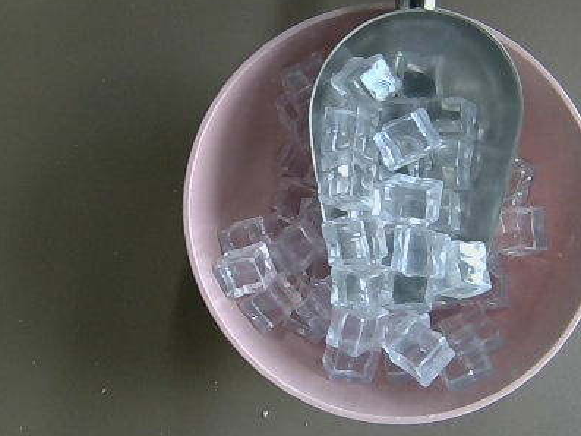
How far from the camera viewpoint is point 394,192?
12.35 inches

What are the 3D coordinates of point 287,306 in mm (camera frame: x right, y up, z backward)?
(-2, -46, -352)

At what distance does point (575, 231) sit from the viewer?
1.115 ft

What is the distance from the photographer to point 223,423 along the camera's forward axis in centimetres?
40.8

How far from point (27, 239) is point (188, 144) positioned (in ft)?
0.386

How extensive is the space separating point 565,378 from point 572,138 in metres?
0.161

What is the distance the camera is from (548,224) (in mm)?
349

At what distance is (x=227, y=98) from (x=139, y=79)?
0.125 metres

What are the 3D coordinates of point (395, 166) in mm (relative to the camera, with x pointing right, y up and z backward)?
(48, 24, -311)

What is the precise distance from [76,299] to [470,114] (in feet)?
0.841

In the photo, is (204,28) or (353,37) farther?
(204,28)

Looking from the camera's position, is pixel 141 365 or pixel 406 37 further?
pixel 141 365

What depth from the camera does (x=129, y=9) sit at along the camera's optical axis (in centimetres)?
43.7

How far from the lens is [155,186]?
1.393 feet

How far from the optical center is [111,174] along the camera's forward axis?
0.425 metres

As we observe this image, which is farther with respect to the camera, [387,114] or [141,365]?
[141,365]

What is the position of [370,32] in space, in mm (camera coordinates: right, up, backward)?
(36, 82, -303)

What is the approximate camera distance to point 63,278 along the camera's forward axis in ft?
1.362

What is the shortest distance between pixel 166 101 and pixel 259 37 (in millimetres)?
74

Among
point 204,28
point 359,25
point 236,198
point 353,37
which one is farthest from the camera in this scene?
point 204,28

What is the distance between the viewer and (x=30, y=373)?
0.407 metres

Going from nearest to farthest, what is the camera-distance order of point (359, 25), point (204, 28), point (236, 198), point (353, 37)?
1. point (353, 37)
2. point (359, 25)
3. point (236, 198)
4. point (204, 28)

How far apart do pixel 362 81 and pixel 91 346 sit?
233 millimetres
